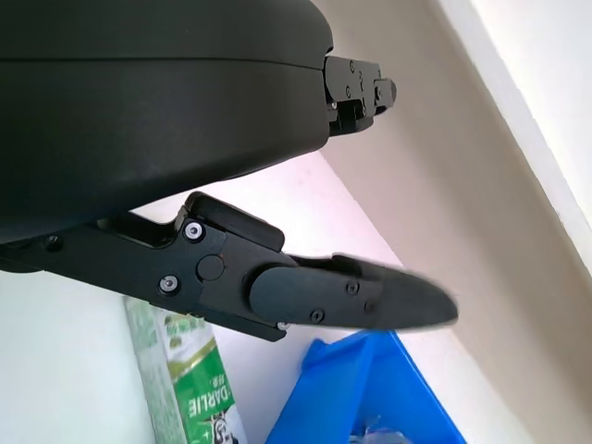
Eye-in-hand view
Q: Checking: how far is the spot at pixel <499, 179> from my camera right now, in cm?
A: It's about 38.5 centimeters away.
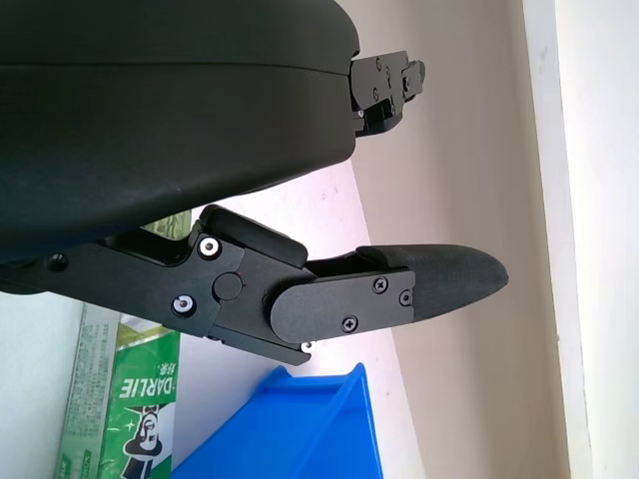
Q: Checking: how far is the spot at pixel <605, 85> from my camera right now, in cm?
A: It's about 31.0 centimeters away.
